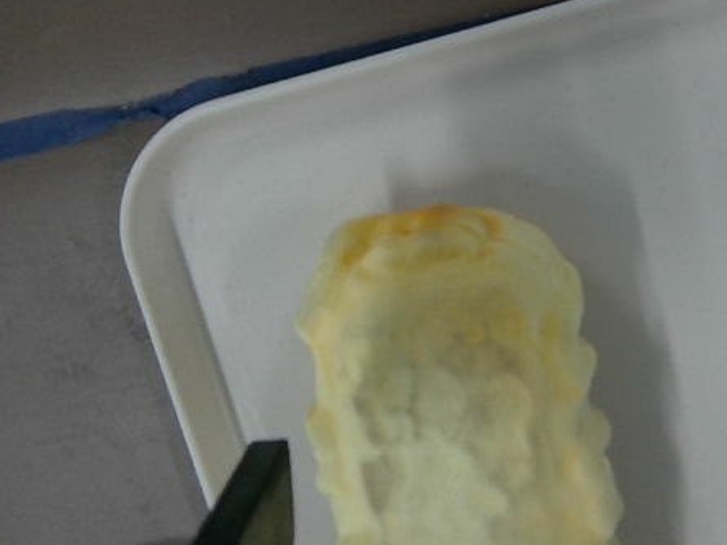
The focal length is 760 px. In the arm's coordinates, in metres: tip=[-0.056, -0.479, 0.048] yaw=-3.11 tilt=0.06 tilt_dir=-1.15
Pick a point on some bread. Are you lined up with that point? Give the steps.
Bread: at (459, 438)
Spot straight below the gripper: (515, 441)
Error right in the picture: about -0.012 m
Error up in the picture: about 0.000 m
Picture right, in the arm's axes = (cos(yaw), sin(yaw)) = (cos(-3.11), sin(-3.11)) = (-1.000, -0.032)
Picture up, in the arm's axes = (-sin(yaw), cos(yaw)) = (0.032, -1.000)
Move = error right * picture right + error up * picture up = -0.012 * (-1.000, -0.032) + 0.000 * (0.032, -1.000) = (0.012, 0.000) m
Target = tip + move = (-0.056, -0.479) + (0.012, 0.000) = (-0.044, -0.479) m
Distance to move = sqrt(0.012^2 + 0.000^2) = 0.012 m
Lined up (within 0.02 m)? 0.012 < 0.02, so yes
